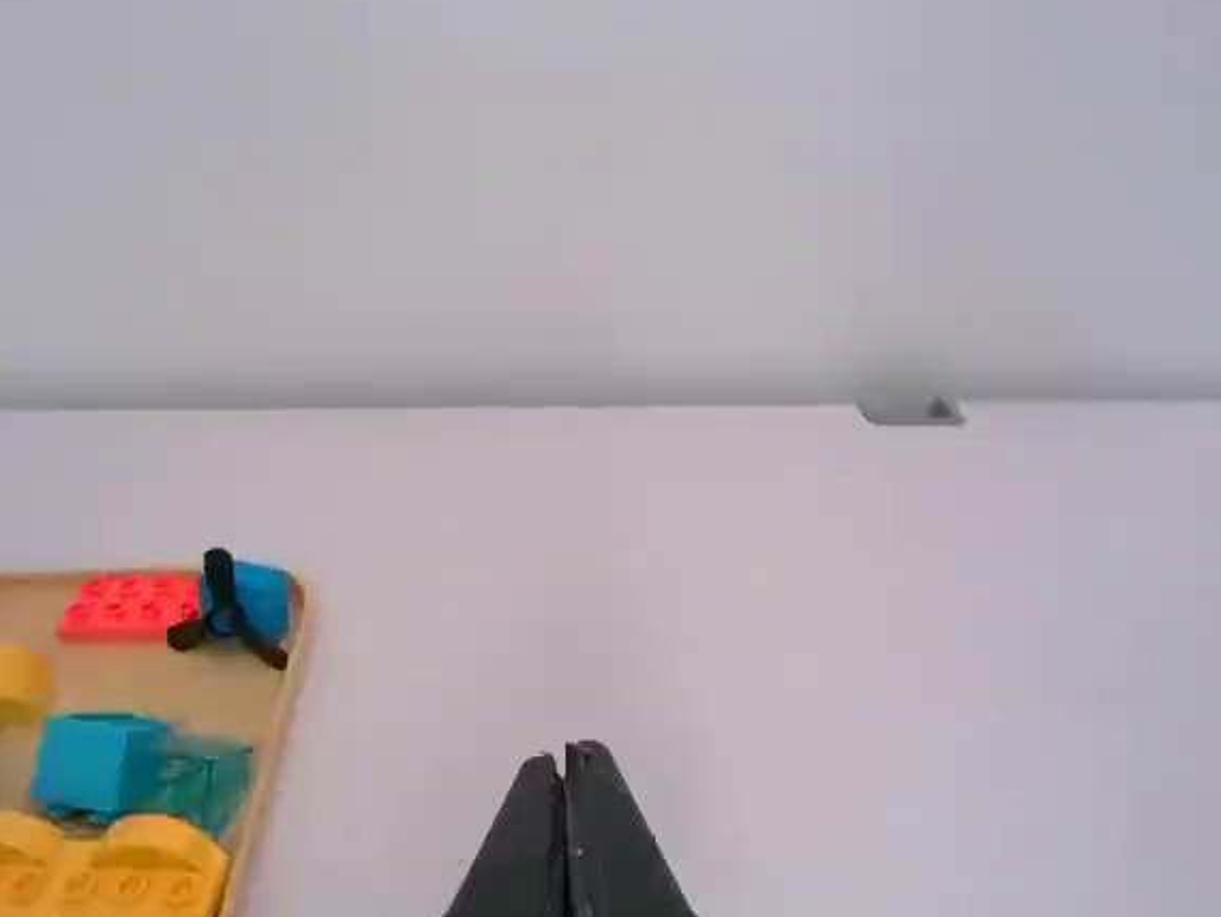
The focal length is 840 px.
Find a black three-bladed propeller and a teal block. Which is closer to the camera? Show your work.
Black three-bladed propeller: at (223, 615), depth ≈ 35.4 cm
Teal block: at (95, 761), depth ≈ 28.8 cm
Compare the depths: 28.8 < 35.4
Answer: teal block
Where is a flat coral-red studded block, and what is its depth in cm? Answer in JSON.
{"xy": [131, 607], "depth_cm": 37.7}
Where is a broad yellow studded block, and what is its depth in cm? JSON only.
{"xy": [41, 911], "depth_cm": 24.4}
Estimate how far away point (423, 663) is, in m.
0.367
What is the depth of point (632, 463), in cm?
50.7
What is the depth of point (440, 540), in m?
0.442
